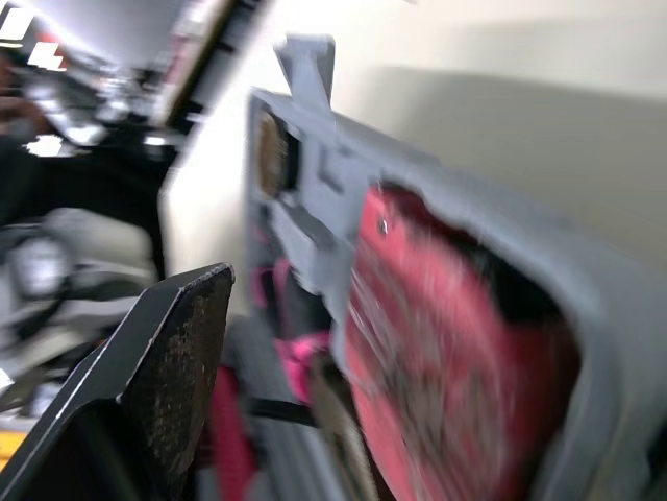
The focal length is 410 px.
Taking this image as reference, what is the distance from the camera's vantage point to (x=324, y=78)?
13.5cm

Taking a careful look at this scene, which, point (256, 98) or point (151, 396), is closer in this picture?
point (151, 396)

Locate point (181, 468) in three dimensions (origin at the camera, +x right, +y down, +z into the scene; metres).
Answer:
(-0.026, 0.036, 0.067)

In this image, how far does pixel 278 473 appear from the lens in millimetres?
169

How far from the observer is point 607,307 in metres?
0.060

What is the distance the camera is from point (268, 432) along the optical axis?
0.606 feet

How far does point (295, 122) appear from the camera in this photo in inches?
5.56

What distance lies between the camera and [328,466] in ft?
0.474

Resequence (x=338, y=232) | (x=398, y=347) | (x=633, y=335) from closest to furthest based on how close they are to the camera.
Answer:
(x=633, y=335) < (x=398, y=347) < (x=338, y=232)

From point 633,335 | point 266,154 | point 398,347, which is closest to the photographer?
point 633,335

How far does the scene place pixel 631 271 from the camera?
7.0 cm

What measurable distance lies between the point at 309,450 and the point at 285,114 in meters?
0.128

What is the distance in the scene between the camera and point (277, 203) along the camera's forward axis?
0.165 metres

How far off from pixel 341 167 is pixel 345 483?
0.336ft

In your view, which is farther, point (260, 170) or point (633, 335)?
point (260, 170)

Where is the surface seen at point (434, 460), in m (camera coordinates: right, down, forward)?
(0.019, 0.041, 0.079)

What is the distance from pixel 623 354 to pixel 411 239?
0.126 ft

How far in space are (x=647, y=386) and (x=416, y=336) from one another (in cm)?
3.9

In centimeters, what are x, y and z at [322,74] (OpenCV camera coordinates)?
(-0.4, -5.9, 13.4)

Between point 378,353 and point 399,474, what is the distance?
2.7 centimetres

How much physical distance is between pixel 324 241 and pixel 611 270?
76 millimetres

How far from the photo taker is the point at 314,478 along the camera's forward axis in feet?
0.496

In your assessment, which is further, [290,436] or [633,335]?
[290,436]
